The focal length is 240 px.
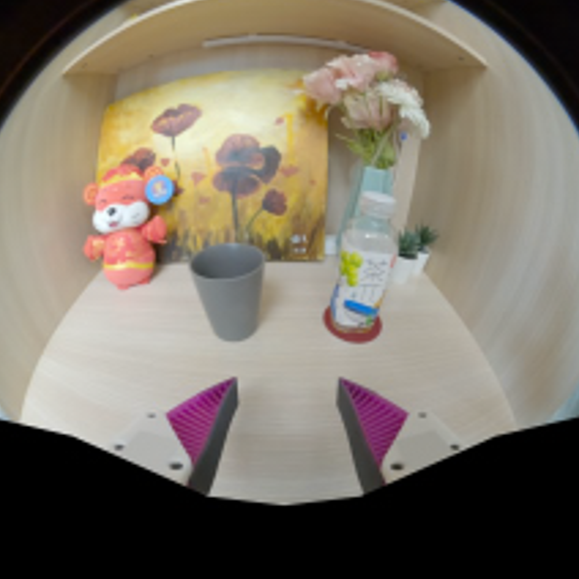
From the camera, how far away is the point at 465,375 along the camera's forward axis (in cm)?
25.2

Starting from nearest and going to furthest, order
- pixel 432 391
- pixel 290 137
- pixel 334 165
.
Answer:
pixel 432 391, pixel 290 137, pixel 334 165

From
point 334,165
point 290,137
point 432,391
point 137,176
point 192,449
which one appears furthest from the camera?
point 334,165

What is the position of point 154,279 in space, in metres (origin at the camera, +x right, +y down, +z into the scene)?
(-0.259, -0.018, 0.406)

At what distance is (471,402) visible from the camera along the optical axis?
0.214 m

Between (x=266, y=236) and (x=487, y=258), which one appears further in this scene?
(x=266, y=236)

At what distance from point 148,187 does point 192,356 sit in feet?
0.968

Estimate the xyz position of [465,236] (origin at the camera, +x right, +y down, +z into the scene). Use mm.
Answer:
(321, -96, 337)

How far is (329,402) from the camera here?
0.235 metres

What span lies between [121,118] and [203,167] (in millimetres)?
261

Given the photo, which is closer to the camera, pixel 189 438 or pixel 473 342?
pixel 189 438

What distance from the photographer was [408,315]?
359 millimetres

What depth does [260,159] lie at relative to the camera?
1.250 feet

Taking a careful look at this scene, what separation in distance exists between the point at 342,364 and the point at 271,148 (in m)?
0.370

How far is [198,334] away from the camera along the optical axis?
306mm

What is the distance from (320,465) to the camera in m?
0.176

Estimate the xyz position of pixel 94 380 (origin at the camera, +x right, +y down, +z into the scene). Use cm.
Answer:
(-25.5, 12.1, 21.2)

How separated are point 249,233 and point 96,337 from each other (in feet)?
1.081

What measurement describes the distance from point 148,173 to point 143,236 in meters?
0.115

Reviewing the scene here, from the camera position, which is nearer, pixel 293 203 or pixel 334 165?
pixel 293 203

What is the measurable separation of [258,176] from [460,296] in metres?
0.433

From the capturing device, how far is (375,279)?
0.265 metres

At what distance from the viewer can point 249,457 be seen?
180 millimetres
